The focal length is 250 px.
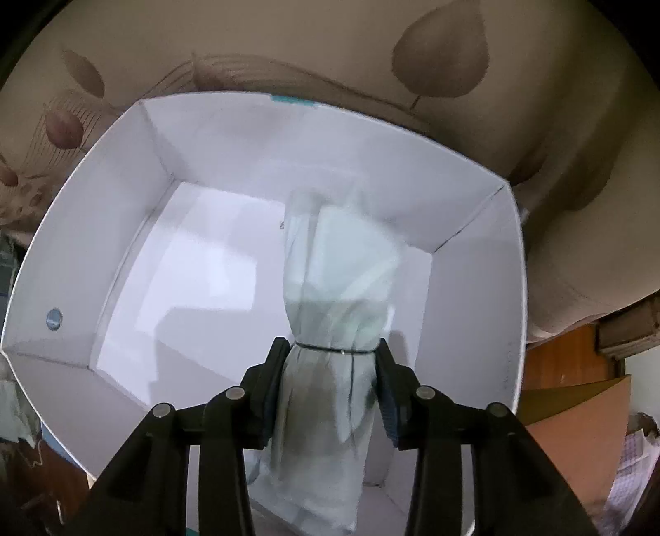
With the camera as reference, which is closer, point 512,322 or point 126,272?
point 512,322

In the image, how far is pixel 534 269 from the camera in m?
0.163

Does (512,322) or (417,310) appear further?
(417,310)

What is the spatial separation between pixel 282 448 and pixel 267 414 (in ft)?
0.077

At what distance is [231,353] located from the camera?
0.185 metres

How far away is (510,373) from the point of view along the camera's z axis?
0.088 m

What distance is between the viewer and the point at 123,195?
174 mm

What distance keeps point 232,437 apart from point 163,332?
17.1 centimetres

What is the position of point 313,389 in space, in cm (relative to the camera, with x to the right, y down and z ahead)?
(-0.6, 4.2, 9.2)

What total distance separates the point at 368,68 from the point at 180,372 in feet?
0.849

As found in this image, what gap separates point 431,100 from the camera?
0.128 meters

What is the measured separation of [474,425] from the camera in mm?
62

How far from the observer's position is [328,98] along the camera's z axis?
0.148 m

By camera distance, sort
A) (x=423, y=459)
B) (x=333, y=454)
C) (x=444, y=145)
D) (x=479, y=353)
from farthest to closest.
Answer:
(x=444, y=145) > (x=479, y=353) > (x=333, y=454) > (x=423, y=459)

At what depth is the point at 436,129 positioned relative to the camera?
15.4cm

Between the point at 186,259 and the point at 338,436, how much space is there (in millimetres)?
197

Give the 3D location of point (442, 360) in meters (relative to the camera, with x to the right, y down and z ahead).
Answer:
(0.076, 0.054, 0.151)

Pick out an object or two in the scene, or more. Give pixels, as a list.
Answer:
- open white box (83, 230)
- pale green-white garment (338, 288)
- beige leaf-patterned bedsheet (536, 103)
